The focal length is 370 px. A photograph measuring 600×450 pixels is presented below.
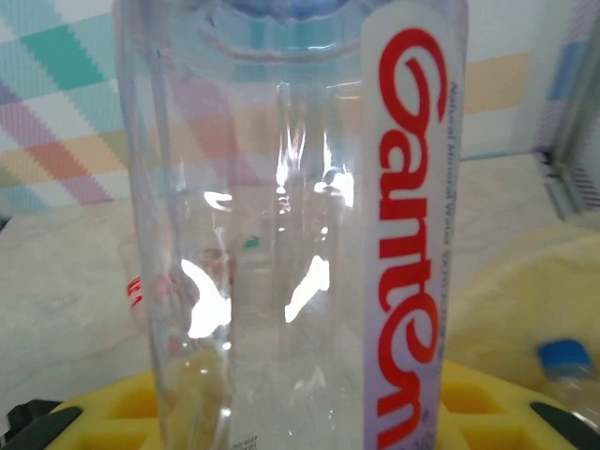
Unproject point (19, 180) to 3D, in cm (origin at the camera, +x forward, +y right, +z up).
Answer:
(78.1, -59.2, 9.8)

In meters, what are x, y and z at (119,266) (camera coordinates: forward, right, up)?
(0.676, -0.325, -0.075)

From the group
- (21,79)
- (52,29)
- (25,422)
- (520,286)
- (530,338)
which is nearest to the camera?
(520,286)

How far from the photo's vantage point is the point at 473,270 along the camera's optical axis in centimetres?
49.9

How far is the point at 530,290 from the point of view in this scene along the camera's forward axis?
194 mm

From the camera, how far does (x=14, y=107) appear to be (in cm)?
63.0

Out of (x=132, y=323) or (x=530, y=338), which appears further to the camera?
(x=132, y=323)

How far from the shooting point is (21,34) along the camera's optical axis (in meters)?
0.526

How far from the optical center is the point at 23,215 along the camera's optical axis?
0.862 m

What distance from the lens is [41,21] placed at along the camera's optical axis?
20.03 inches

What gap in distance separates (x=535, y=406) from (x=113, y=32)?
61.9cm

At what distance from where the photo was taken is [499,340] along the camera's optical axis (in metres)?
0.224

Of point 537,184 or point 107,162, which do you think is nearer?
point 537,184

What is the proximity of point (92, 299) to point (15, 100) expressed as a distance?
36.3 cm

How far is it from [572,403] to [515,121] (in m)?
0.458

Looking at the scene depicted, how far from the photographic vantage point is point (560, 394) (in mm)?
260

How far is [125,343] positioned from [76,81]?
42.2cm

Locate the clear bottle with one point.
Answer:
[281, 262]
